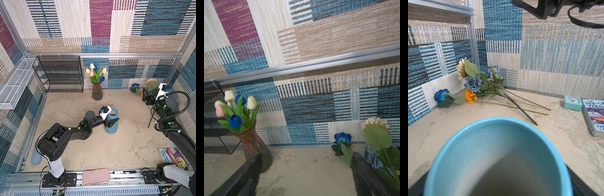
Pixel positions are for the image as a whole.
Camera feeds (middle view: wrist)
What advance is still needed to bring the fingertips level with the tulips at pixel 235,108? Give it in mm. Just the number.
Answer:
271
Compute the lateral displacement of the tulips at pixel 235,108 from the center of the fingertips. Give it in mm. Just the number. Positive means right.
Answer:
-245
